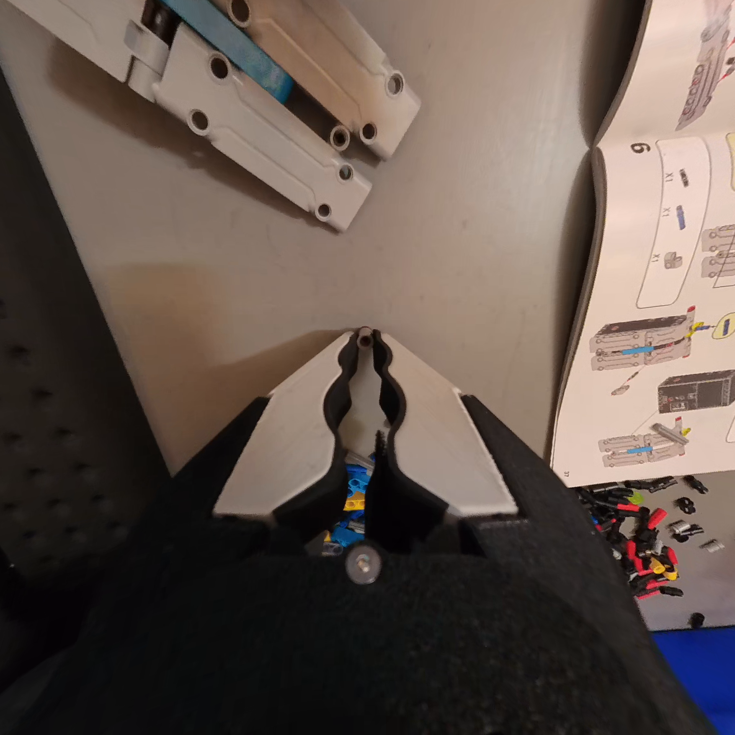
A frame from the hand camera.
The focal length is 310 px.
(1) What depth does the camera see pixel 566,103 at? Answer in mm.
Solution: 124 millimeters
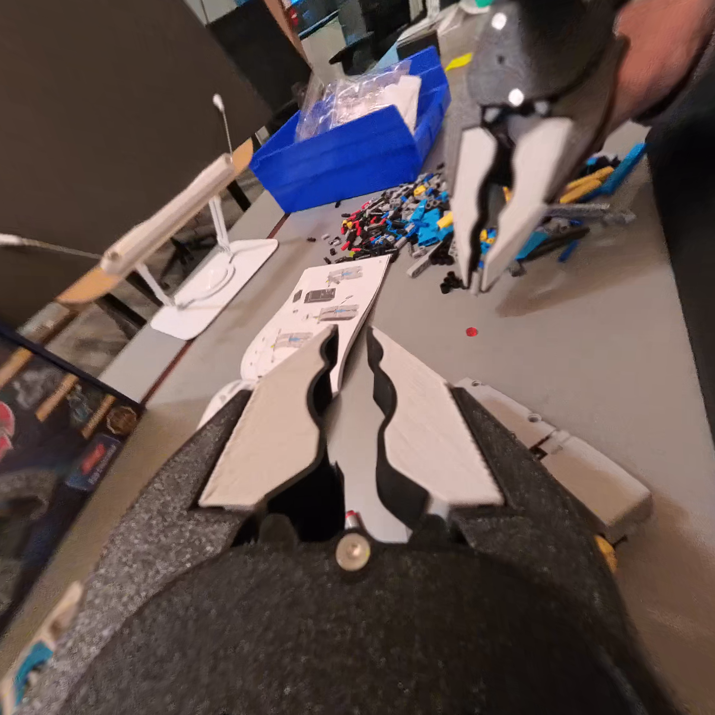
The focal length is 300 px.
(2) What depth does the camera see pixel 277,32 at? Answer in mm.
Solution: 1380 millimeters
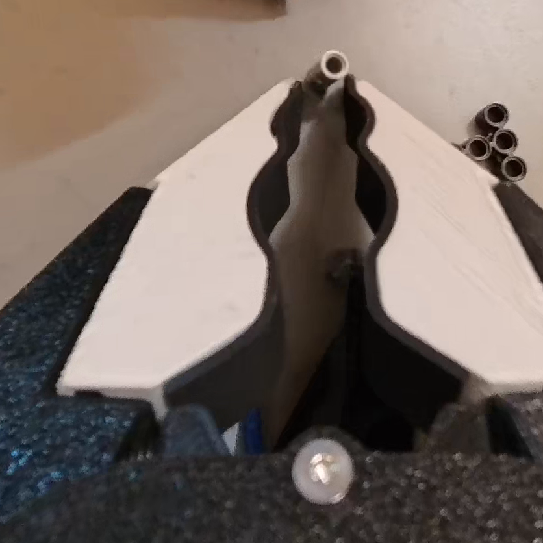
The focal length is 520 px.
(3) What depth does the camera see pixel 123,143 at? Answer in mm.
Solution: 152 millimeters
